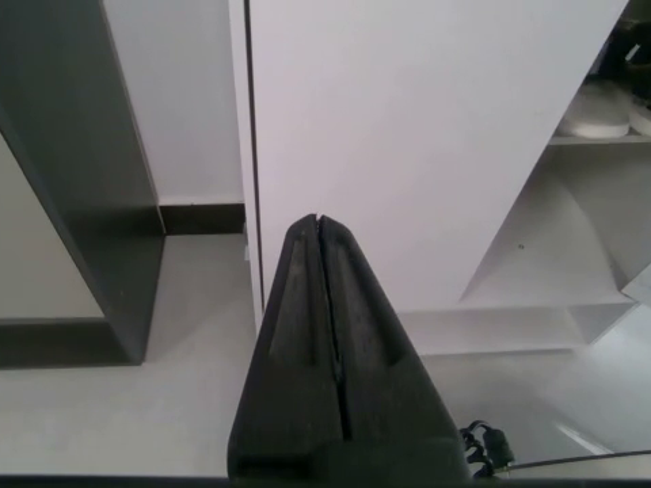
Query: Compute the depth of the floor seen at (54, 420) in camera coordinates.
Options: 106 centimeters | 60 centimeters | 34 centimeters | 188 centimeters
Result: 60 centimeters
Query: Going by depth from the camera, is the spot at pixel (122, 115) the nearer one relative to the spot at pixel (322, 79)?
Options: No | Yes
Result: No
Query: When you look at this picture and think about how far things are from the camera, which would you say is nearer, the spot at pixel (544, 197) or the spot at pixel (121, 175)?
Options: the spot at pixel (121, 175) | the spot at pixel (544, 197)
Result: the spot at pixel (121, 175)
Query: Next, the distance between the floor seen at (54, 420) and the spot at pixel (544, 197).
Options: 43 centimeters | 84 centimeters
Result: 84 centimeters
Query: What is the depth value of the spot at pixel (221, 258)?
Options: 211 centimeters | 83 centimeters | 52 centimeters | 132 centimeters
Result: 83 centimeters
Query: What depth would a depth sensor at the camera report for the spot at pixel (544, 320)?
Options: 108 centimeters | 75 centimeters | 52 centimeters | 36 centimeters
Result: 75 centimeters
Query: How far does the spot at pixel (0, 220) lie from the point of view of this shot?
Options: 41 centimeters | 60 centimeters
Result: 41 centimeters
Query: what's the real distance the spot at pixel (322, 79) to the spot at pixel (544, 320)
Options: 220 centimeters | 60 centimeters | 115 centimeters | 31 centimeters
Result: 60 centimeters
